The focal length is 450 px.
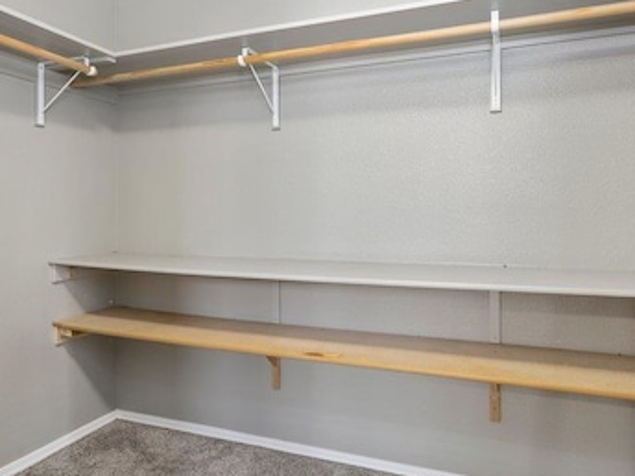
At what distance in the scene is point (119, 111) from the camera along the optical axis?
2.58 m

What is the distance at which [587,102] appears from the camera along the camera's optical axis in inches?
66.5

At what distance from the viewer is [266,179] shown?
2241 mm

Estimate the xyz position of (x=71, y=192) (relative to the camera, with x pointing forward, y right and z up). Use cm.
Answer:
(234, -126, 24)

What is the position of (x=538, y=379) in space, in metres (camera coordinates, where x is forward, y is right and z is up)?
(1.51, 0.73, -0.46)

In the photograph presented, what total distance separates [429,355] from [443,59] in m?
1.22

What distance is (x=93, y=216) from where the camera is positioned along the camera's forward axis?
2.48 metres

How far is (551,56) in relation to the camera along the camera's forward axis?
1724 millimetres

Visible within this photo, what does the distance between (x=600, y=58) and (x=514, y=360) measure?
3.89 ft

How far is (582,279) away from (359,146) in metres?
1.04

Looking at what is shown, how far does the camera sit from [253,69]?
2.13 metres

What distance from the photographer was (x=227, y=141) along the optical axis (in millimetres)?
2312

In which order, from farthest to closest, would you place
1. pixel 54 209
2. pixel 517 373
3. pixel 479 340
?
pixel 54 209 > pixel 479 340 > pixel 517 373

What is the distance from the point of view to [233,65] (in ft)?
6.49

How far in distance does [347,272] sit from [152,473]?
129 cm

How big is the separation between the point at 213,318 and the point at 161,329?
0.94ft

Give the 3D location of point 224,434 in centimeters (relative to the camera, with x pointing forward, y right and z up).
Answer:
(239, -48, -100)

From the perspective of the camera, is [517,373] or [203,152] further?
[203,152]

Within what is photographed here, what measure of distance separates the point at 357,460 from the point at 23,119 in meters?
2.20

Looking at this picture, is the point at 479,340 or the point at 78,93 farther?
the point at 78,93

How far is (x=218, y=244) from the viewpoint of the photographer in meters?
2.37

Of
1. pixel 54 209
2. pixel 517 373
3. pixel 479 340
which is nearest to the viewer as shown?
pixel 517 373

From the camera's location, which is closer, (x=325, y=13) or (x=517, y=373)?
(x=517, y=373)
